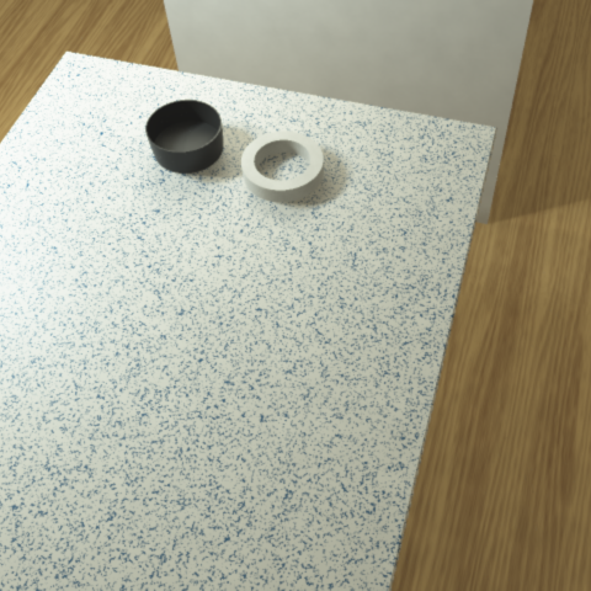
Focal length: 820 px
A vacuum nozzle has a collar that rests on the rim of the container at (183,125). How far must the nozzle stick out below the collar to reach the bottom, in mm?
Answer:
36
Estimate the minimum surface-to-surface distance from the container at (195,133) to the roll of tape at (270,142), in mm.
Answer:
37
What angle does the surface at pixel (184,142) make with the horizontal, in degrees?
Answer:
0
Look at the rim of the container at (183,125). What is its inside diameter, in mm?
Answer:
100
